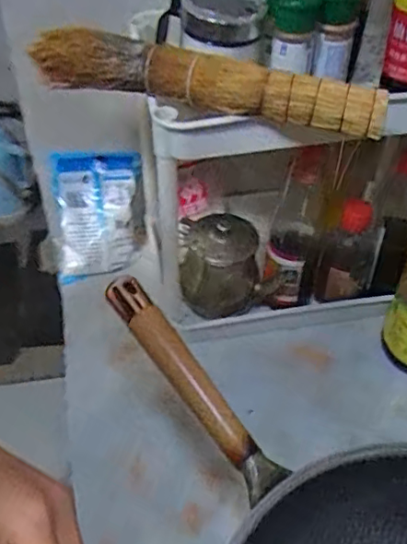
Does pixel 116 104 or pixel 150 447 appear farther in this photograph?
pixel 116 104

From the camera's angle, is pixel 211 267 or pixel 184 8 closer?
pixel 184 8

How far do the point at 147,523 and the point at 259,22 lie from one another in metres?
0.474

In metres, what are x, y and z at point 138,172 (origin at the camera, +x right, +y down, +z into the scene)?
(-0.083, -0.126, 0.739)

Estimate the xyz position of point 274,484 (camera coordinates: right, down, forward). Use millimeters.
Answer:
(55, 162, 441)

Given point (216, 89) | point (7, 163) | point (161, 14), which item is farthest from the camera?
point (7, 163)

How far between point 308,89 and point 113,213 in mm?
368

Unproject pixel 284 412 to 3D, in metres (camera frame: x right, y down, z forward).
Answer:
(0.091, 0.158, 0.651)

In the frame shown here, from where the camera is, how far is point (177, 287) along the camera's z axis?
70.6cm

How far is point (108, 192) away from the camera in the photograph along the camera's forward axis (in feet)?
2.444

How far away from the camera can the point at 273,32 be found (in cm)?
51.2

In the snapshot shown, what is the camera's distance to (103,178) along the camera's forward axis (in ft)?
2.427

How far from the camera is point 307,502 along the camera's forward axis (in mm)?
455

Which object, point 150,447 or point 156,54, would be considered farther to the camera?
point 150,447

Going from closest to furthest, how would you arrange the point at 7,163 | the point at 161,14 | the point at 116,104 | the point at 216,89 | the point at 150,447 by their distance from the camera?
the point at 216,89
the point at 161,14
the point at 150,447
the point at 116,104
the point at 7,163

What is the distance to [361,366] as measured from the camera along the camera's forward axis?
27.21 inches

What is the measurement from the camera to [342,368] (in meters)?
0.692

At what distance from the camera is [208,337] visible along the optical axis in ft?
2.249

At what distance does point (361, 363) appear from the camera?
692 mm

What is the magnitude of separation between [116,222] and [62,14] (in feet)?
0.825

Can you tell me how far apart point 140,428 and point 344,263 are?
30.1 centimetres

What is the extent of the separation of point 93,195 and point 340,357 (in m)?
0.369

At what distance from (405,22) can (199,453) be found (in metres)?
0.459
